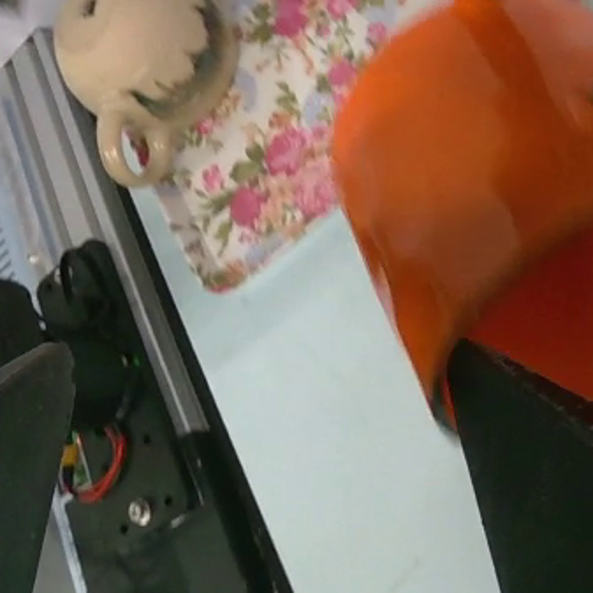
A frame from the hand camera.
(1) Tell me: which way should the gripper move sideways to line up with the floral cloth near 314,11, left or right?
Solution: right
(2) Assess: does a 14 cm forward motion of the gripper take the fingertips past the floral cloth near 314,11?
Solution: no
